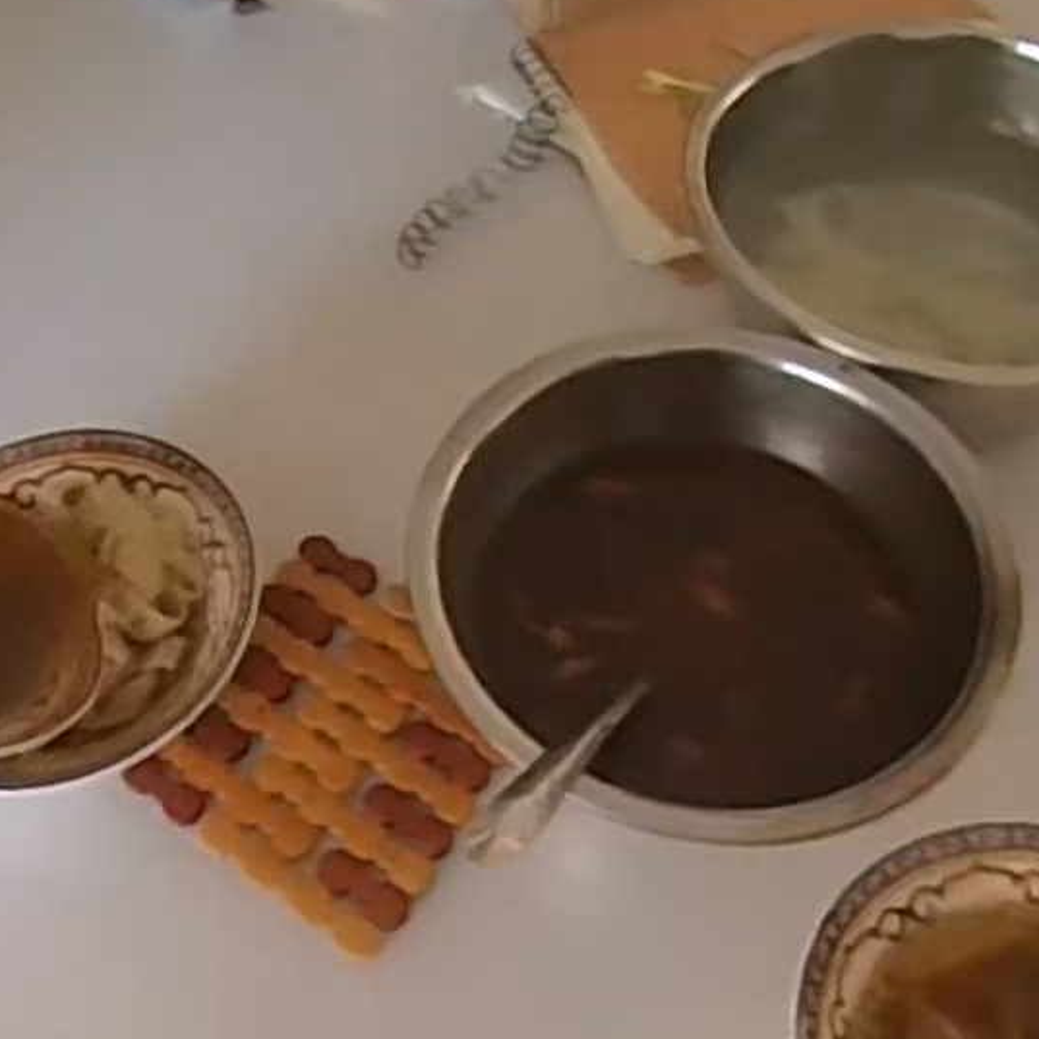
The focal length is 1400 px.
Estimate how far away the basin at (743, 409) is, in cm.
58.4
